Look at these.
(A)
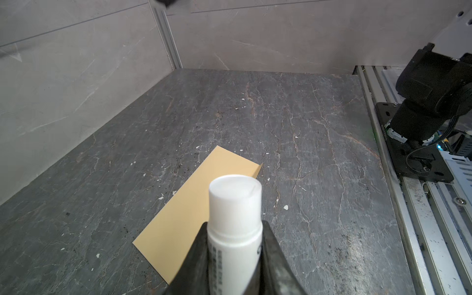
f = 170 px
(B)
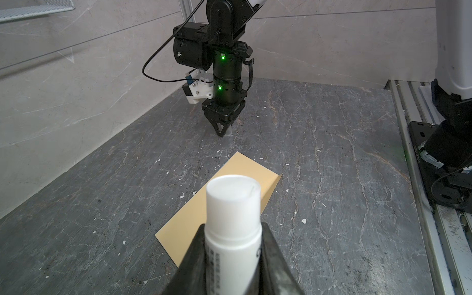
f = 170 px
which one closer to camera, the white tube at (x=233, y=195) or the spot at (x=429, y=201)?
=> white tube at (x=233, y=195)
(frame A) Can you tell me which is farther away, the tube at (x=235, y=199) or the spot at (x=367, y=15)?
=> spot at (x=367, y=15)
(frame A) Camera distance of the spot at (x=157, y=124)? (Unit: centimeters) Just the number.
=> 47
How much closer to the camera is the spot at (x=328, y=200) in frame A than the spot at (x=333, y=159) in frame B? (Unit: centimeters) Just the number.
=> 9
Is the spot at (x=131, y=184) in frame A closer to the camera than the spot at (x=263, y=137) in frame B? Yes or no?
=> Yes.
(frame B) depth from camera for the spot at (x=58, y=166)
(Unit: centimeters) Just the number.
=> 44
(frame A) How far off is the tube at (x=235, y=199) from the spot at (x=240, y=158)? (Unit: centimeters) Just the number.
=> 29
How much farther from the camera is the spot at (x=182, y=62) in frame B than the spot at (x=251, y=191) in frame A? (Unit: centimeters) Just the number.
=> 26
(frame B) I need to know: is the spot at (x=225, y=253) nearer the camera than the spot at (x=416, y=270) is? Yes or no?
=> Yes.
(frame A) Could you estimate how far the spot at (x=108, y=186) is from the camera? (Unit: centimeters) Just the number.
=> 34
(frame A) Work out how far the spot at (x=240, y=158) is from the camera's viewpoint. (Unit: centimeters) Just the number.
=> 35
